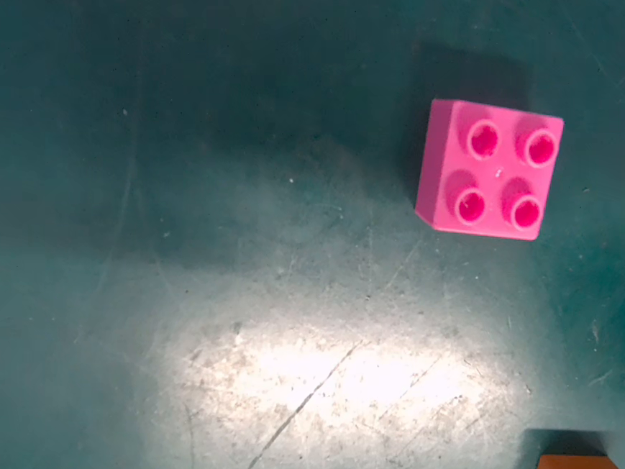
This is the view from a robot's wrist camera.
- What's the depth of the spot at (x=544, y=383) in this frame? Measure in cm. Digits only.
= 16.4
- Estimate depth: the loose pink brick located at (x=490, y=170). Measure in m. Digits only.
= 0.122
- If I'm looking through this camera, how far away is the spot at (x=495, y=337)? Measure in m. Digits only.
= 0.157
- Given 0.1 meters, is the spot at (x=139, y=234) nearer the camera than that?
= no
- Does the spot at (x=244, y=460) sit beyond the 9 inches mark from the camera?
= no
